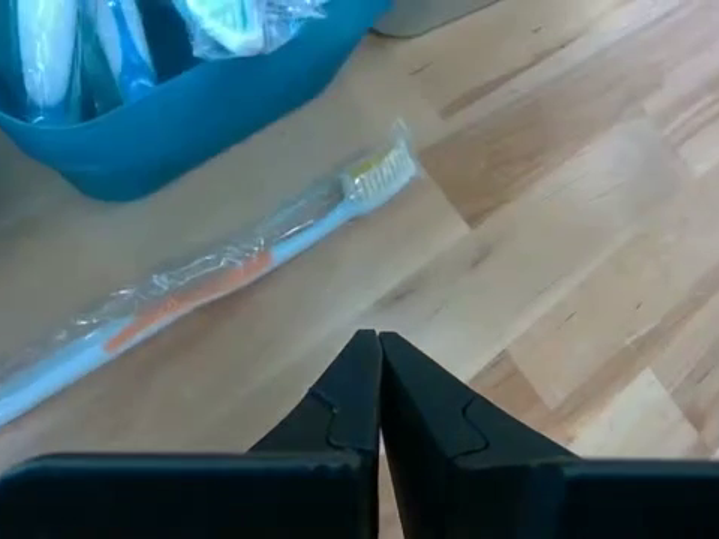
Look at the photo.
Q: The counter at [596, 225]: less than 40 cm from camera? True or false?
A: True
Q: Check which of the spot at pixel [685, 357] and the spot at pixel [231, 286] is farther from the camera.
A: The spot at pixel [685, 357]
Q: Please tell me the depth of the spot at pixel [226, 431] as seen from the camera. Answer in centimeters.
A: Roughly 15.2 cm
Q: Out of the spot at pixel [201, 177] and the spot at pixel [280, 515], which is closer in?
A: The spot at pixel [280, 515]
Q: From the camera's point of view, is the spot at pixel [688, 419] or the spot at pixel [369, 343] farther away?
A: The spot at pixel [688, 419]
